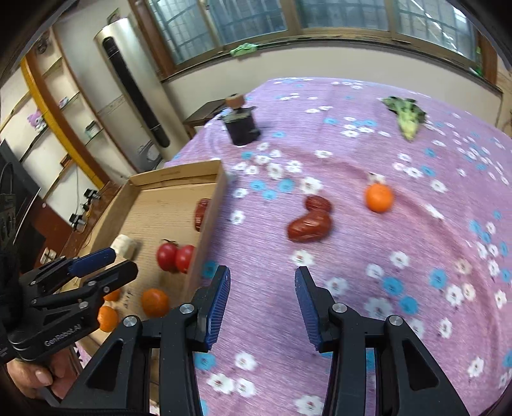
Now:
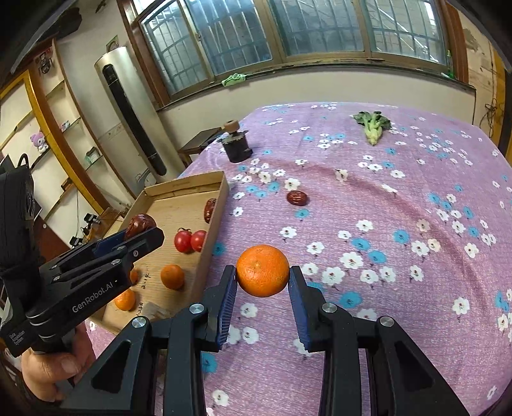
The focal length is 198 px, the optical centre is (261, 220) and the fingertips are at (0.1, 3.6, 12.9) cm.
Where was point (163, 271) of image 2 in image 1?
[142, 298]
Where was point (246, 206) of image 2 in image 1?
[248, 210]
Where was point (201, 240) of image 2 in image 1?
[187, 260]
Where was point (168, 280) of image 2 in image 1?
[148, 309]
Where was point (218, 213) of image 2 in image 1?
[211, 219]
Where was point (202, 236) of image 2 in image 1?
[189, 255]
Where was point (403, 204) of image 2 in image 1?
[447, 235]
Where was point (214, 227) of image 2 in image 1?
[205, 242]
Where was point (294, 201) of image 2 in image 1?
[313, 213]
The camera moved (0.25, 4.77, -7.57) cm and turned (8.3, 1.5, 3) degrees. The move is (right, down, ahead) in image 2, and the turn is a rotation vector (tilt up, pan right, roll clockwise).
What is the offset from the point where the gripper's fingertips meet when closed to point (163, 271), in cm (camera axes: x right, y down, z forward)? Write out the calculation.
Match in image 1: (142, 298)
Lens distortion: too large to triangulate
Depth ≈ 23.2 cm
Right of the camera ≈ -12.9 cm
Down from the camera ≈ 6.8 cm
Offset = (right, down, depth) − fingertips = (-12.9, 6.8, 23.2) − (0.1, 3.6, 12.9) = (-13.0, 3.2, 10.3) cm
Is that point where the fingertips would close? no
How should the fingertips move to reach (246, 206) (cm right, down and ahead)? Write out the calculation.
Match in image 1: (248, 210)
Lens distortion: small
Corrected for the turn = (248, 210) rotated by (-8.3, -1.5, -3) degrees = (243, 240)
Shift in y = 240 − 206 = 34 px
Pixels from centre = 240 − 220 = 20 px
Depth = (focal length × move down − pixels from centre × move ahead) ÷ shift = (198 × 4.77 − 20 × (-7.57)) ÷ 34 = (944.46 − (-151.4)) ÷ 34 = 1095.86 ÷ 34 = 32.2 cm
Right of the camera = (x − centre x) × depth ÷ focal length = (246 − 261) × 32.2 ÷ 198 = -2.4 cm
Down from the camera = (y − centre y) × depth ÷ focal length = (206 − 220) × 32.2 ÷ 198 = -2.3 cm
Offset = (right, down, depth) − fingertips = (-2.4, -2.3, 32.2) − (0.1, 3.6, 12.9) = (-2.5, -5.9, 19.3) cm
Is that point where the fingertips would close? no
